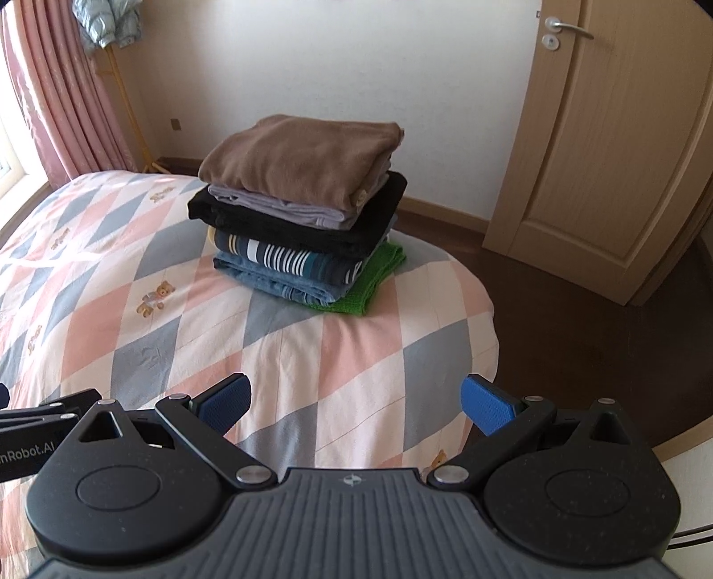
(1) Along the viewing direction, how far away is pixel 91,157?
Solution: about 129.3 cm
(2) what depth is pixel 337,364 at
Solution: about 47.8 cm
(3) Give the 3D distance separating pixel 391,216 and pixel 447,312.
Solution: about 18.3 cm
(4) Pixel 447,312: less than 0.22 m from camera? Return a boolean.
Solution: false
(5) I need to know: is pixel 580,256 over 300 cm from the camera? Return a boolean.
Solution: false
